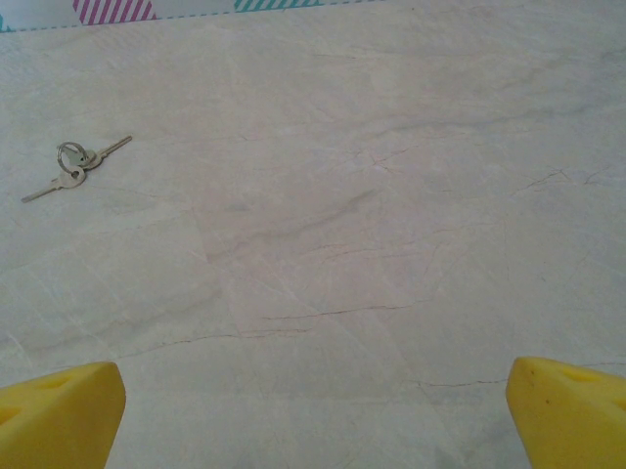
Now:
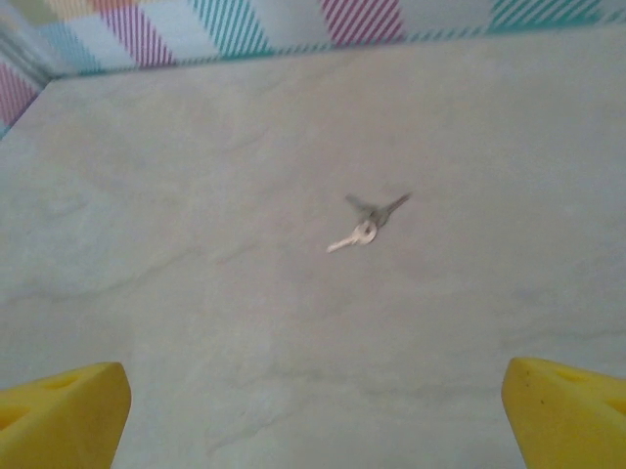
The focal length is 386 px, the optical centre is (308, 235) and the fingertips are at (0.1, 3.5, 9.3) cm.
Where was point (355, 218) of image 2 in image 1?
[63, 165]
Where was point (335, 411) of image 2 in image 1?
out of view
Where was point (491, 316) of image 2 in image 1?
[201, 233]
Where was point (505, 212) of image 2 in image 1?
[226, 141]
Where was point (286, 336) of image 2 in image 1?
out of view
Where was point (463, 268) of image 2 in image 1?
[177, 193]
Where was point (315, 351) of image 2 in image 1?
out of view
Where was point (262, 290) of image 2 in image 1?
out of view
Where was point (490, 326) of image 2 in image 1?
[198, 243]
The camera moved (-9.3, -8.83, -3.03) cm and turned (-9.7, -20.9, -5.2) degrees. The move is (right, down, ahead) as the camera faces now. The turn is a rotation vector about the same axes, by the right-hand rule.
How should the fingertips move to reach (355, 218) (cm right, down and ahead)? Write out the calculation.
In image 1: (63, 165)
Lens distortion: small
Without the rotation = (63, 165) rotated by (9.7, 20.9, 5.2) degrees = (232, 95)
Shift in x = 232 - 355 = -123 px
Pixels from centre = 232 - 308 = -76 px
Depth = (focal length · move right - pixels from centre · move ahead) / shift = (386 · (-9.3) - (-76) · (-3.03)) / (-123) = (-3589.8 - 230.28) / (-123) = -3820.08 / (-123) = 31.1 cm
Right of the camera = (x - centre x) · depth / focal length = (355 - 308) · 31.1 / 386 = 3.8 cm
Down from the camera = (y - centre y) · depth / focal length = (218 - 235) · 31.1 / 386 = -1.4 cm
Offset = (right, down, depth) - fingertips = (3.8, -1.4, 31.1) - (0.1, 3.5, 9.3) = (3.7, -4.9, 21.8) cm
If I closed now, would that point be between the fingertips? no
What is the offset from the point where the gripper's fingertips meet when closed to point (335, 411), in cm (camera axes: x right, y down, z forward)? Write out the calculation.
In image 1: out of view, so can't triangulate
Depth by eye ≈ 24.2 cm
Right of the camera = (x - centre x) · depth / focal length = (335 - 308) · 24.2 / 386 = 1.7 cm
Down from the camera = (y - centre y) · depth / focal length = (411 - 235) · 24.2 / 386 = 11.0 cm
Offset = (right, down, depth) - fingertips = (1.7, 11.0, 24.2) - (0.1, 3.5, 9.3) = (1.6, 7.5, 14.9) cm
If I closed now, would that point be between the fingertips? no
